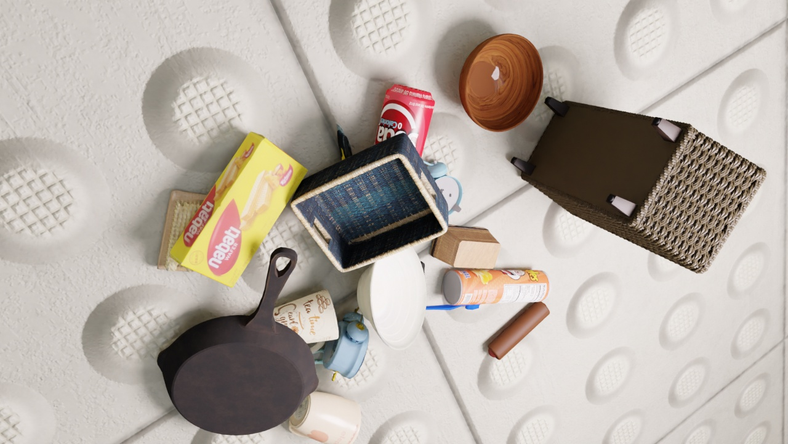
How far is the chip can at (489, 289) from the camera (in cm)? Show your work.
Edges: (441, 286), (549, 286)
True size parallel to the image plane: about 20.2 cm
Size in the image = 549 - 441 = 108 px
Focal length: about 560 px
Depth = focal length * true size / size in the image = 560 * 20.2 / 108 = 104.7 cm
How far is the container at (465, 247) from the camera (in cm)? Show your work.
Edges: (432, 245), (499, 250)
True size parallel to the image plane: about 12.0 cm
Size in the image = sqrt((499 - 432)^2 + (250 - 245)^2) = 67 px
Depth = focal length * true size / size in the image = 560 * 12.0 / 67 = 100.3 cm
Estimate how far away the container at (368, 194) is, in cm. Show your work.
Edges: (312, 237), (434, 180)
True size parallel to the image plane: about 19.6 cm
Size in the image = sqrt((434 - 312)^2 + (237 - 180)^2) = 135 px
Depth = focal length * true size / size in the image = 560 * 19.6 / 135 = 81.3 cm
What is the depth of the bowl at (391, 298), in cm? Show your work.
Edges: (400, 251), (399, 349)
True size parallel to the image plane: about 15.8 cm
Size in the image = sqrt((400 - 399)^2 + (349 - 251)^2) = 98 px
Depth = focal length * true size / size in the image = 560 * 15.8 / 98 = 90.3 cm
